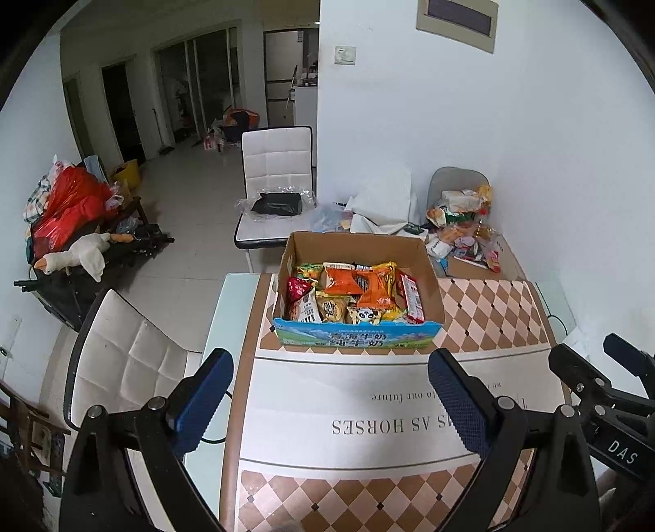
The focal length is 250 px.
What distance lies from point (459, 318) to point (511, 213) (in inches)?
32.66

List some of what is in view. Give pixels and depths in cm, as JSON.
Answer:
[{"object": "cardboard box", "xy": [360, 245], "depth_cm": 63.8}, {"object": "table", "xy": [491, 310], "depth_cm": 61.2}]

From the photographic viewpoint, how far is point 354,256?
66.6cm

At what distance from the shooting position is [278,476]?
0.36 meters

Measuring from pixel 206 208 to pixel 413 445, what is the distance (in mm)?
2383

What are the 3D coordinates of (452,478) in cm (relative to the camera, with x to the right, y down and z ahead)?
(25.0, 40.6, 34.2)

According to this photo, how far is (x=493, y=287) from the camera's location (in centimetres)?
66.8

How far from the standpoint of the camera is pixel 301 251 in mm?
662

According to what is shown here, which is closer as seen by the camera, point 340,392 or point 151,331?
point 340,392

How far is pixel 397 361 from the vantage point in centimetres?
52.3

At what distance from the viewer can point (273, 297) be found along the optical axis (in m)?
0.62

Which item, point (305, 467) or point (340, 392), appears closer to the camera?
point (305, 467)

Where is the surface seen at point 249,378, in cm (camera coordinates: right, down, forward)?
(-16.9, 21.3, 48.8)

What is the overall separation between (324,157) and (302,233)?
0.73m

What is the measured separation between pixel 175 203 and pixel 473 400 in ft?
9.29

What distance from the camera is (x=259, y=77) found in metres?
2.70

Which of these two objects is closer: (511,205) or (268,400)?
(268,400)

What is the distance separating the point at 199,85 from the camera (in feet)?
9.04
